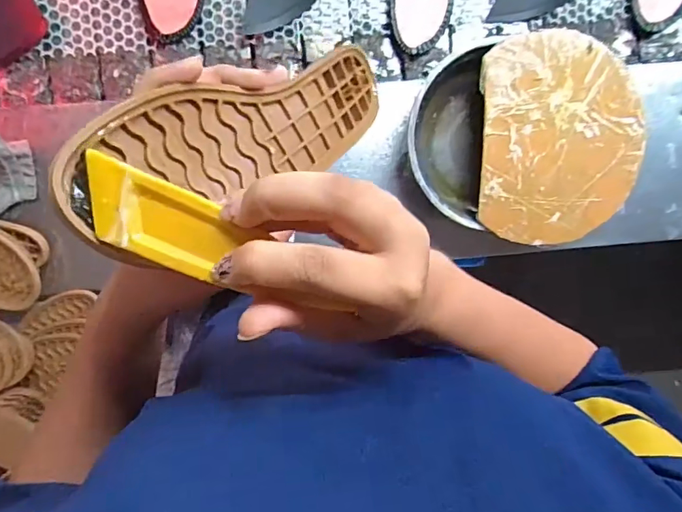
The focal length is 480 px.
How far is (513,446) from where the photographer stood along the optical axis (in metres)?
0.230

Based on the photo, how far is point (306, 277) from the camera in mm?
181

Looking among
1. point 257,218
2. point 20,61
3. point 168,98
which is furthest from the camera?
point 20,61

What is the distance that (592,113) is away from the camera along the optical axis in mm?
560

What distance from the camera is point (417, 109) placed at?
1.834ft

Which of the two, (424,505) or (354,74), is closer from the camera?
(424,505)

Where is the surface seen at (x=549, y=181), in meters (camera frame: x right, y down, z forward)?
(0.248, -0.089, 0.568)

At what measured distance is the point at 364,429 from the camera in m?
0.225

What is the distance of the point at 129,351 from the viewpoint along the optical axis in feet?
0.940

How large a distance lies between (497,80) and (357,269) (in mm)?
456

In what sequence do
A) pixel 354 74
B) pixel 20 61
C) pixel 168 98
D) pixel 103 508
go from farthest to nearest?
1. pixel 20 61
2. pixel 354 74
3. pixel 168 98
4. pixel 103 508

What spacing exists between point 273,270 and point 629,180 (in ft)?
1.799

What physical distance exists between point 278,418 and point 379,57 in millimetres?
538

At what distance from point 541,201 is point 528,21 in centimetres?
25.7

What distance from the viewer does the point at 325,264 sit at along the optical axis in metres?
0.183

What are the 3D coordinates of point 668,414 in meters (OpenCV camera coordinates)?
(0.220, 0.106, 0.319)

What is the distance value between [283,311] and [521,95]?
47.9cm

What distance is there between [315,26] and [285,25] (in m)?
0.039

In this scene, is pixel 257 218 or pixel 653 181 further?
pixel 653 181

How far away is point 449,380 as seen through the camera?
25.5cm

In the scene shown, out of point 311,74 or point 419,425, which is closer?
point 419,425

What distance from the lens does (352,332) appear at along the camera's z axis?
0.219 metres

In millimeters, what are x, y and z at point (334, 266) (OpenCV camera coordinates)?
(-2, 4, 184)
